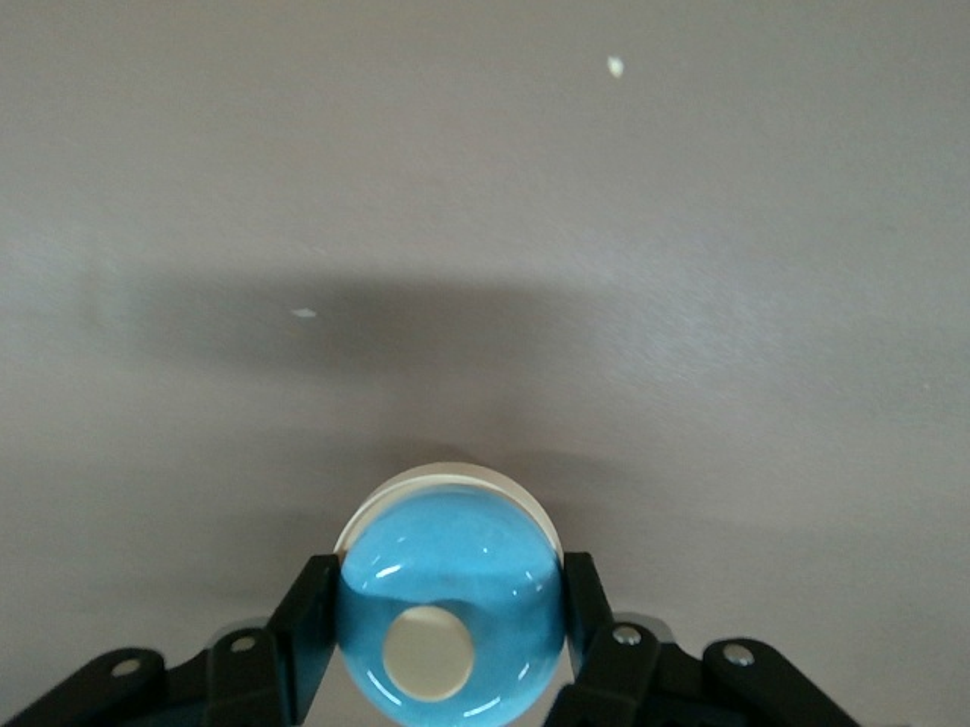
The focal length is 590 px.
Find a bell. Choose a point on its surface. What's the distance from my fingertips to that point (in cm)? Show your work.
Where the fingertips would meet: pixel (449, 579), depth ≈ 16.4 cm
Bell: pixel (456, 620), depth ≈ 12.6 cm
Ahead = object depth - fingertip depth = 12.6 - 16.4 = -3.8 cm
Right of the fingertips ≈ 0.4 cm
Down from the fingertips ≈ -0.5 cm
Straight-line distance = √(ahead² + right² + down²) = √((-3.8)² + 0.4² + (-0.5)²) = 3.9 cm
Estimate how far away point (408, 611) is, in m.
0.126
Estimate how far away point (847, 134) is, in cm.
18.1
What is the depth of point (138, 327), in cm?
19.8
